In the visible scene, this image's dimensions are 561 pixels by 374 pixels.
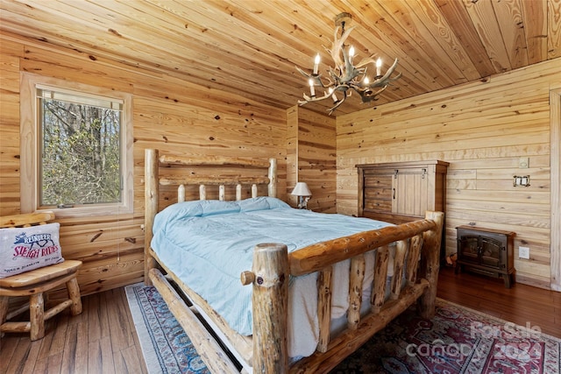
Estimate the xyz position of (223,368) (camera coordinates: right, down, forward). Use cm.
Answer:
(-29, 93, 120)

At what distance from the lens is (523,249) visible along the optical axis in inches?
109

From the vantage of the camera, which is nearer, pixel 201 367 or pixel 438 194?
pixel 201 367

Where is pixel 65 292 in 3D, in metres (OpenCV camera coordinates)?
(-2.16, 1.05, 2.34)

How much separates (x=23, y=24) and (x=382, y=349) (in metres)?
3.86

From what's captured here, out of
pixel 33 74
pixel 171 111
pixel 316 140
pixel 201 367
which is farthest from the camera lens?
pixel 316 140

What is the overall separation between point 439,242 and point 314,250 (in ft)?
4.77

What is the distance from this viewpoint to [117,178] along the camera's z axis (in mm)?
2684

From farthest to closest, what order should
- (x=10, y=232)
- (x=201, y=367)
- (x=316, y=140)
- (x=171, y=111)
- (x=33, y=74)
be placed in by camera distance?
(x=316, y=140)
(x=171, y=111)
(x=33, y=74)
(x=10, y=232)
(x=201, y=367)

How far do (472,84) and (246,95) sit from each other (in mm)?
3111

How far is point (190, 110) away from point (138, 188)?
3.91 feet

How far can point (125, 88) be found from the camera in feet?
8.71

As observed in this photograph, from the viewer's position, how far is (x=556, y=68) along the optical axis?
2570mm

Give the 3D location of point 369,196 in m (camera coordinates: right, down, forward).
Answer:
(1.45, 0.16, 3.79)

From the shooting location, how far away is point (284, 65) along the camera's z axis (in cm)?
269

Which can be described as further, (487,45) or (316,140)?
(316,140)

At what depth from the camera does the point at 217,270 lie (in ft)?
4.42

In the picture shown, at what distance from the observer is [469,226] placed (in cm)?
305

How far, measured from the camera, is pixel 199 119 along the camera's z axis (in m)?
3.19

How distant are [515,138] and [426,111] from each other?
112 cm

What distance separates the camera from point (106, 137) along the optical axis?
262 centimetres

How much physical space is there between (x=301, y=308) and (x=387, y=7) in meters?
2.19
